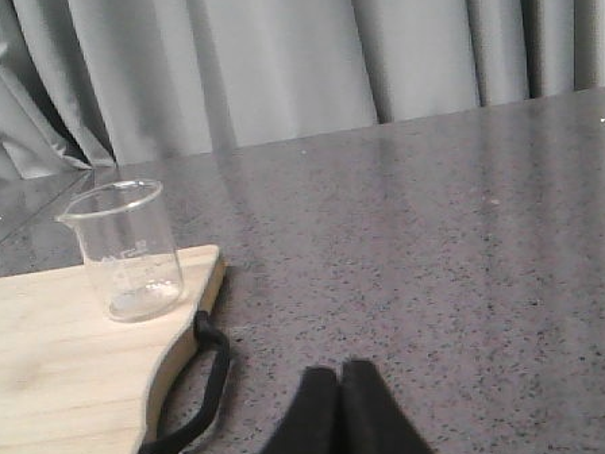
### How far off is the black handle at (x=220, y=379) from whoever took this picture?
It's 11.4 inches away.

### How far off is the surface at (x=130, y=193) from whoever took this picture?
It's 14.1 inches away.

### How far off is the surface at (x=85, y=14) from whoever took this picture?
It's 26.7 inches away.

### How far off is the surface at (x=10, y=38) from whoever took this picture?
It's 26.9 inches away.

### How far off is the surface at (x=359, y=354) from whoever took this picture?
It's 11.7 inches away.

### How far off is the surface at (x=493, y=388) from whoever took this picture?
It's 10.1 inches away.

